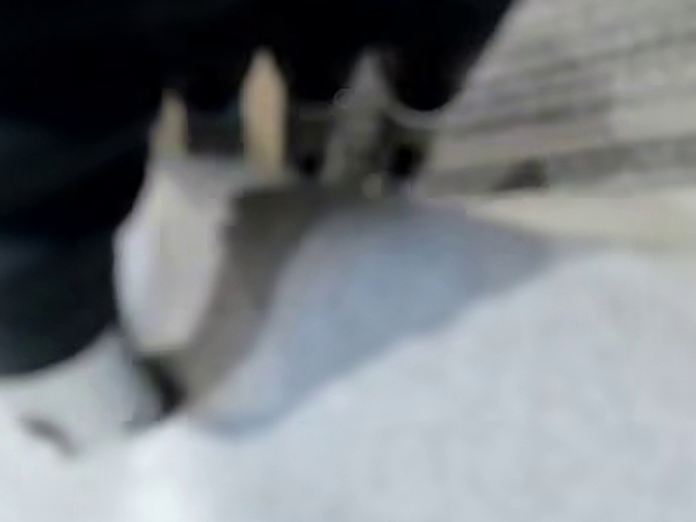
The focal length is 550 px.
* **range point [376, 120] to point [25, 155] (meters):** 0.111
* **point [496, 14] / point [239, 86] distance (meters):** 0.077
* **viewer distance to point [200, 16] (meters):** 0.067
* **point [362, 108] z-depth (meters):** 0.165
* **point [496, 14] distance from viewpoint (meters):** 0.091
* **distance camera to point [376, 120] (meters):** 0.168
